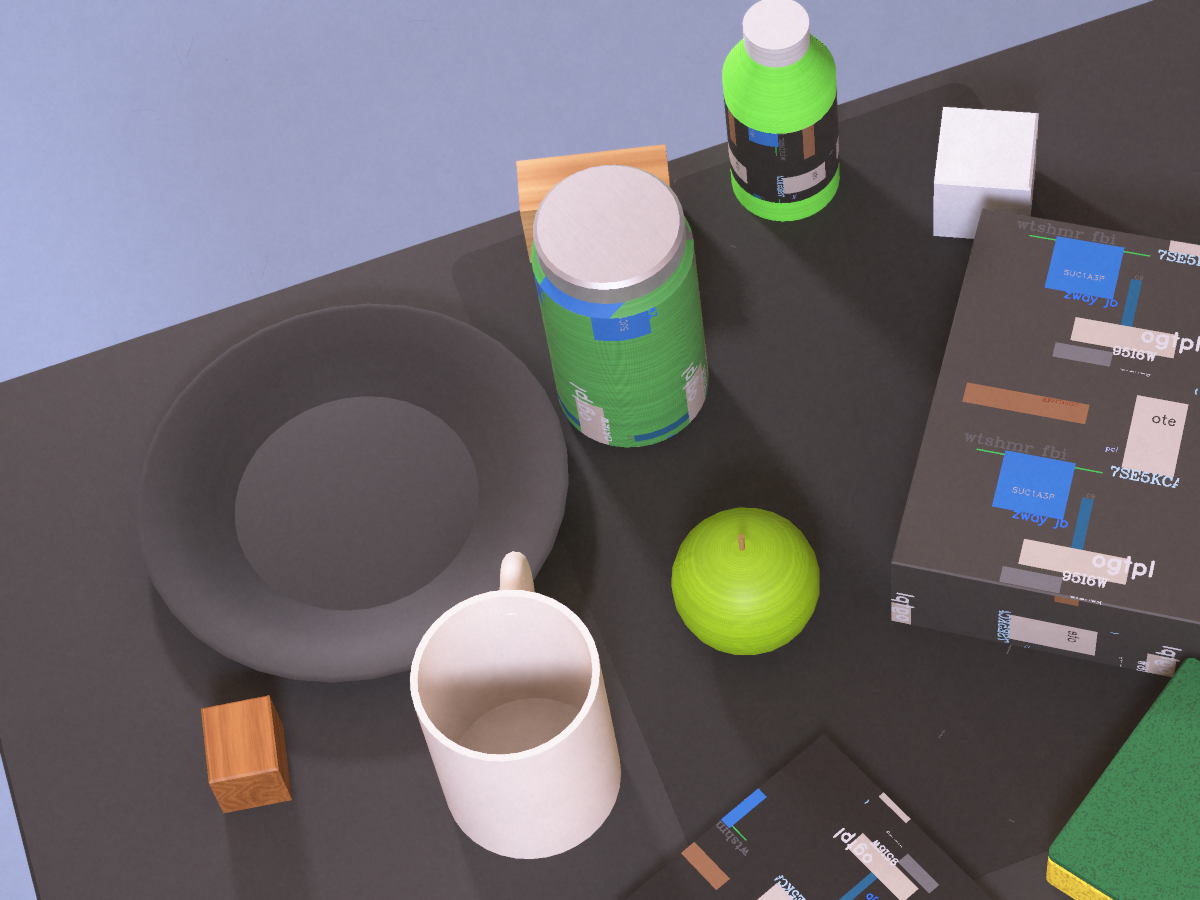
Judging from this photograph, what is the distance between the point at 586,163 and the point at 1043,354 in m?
0.241

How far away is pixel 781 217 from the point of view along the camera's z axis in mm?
1384

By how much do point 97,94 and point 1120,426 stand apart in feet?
4.967

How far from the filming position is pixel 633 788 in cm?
124.2

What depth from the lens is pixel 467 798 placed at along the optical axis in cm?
119.0

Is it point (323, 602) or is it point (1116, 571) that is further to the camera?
point (323, 602)

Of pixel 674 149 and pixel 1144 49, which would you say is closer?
pixel 1144 49

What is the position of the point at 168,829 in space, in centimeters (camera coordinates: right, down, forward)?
(-18.7, 16.5, 125.2)

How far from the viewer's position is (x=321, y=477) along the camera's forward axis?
52.44 inches

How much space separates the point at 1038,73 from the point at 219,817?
54.0cm

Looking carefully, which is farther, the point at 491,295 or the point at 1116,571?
the point at 491,295

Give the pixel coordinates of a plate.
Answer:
(347,488)

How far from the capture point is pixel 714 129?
8.155 ft

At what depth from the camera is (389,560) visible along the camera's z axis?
130.6cm

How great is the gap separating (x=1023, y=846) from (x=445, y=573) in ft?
0.935

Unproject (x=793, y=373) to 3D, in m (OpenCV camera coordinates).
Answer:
(0.090, -0.036, 1.342)

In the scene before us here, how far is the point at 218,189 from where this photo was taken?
2502 millimetres

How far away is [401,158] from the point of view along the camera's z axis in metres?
2.501

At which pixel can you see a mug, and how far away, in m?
(517,702), 1.264 m
